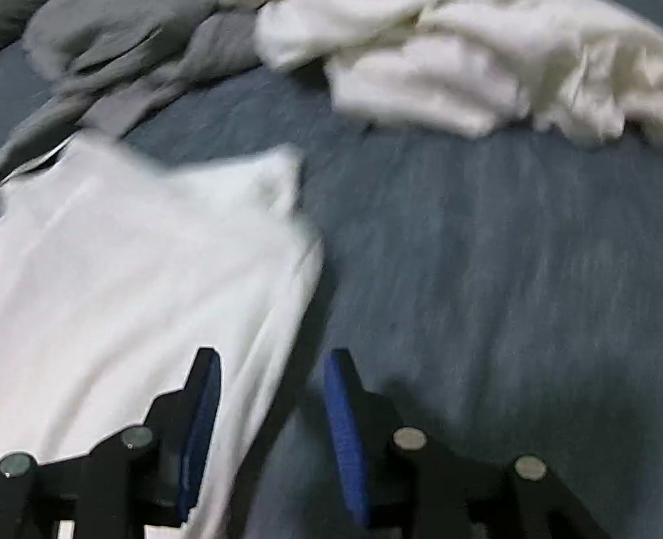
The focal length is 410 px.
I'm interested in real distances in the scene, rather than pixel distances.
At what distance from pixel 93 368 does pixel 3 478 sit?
12.1 centimetres

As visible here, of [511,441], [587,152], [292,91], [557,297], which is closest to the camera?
[511,441]

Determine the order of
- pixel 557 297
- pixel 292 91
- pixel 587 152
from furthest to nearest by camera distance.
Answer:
pixel 292 91, pixel 587 152, pixel 557 297

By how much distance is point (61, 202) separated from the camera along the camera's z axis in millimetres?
216

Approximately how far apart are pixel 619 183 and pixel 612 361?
0.313 ft

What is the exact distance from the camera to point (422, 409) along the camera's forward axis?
152mm

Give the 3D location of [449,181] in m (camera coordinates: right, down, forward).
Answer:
(0.060, -0.043, 0.198)

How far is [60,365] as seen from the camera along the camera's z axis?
0.564ft

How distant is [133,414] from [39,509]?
10.8 cm

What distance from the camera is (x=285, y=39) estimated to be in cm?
22.6

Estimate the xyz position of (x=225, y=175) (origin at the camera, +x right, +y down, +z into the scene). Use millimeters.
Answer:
(-57, -51, 213)

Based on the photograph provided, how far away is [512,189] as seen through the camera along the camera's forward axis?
0.188 metres

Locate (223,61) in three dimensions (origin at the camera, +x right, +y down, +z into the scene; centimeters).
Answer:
(-7.8, -15.8, 27.6)

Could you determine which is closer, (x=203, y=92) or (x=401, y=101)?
(x=401, y=101)

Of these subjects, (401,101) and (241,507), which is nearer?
(241,507)

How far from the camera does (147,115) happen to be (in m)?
0.284

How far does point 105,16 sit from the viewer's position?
28.0cm

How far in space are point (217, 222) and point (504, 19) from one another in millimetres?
179

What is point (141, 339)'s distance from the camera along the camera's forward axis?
0.173 meters

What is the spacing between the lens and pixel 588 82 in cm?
17.0

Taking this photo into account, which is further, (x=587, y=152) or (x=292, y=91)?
(x=292, y=91)

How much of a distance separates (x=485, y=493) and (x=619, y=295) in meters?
0.131

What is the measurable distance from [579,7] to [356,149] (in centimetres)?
15.3
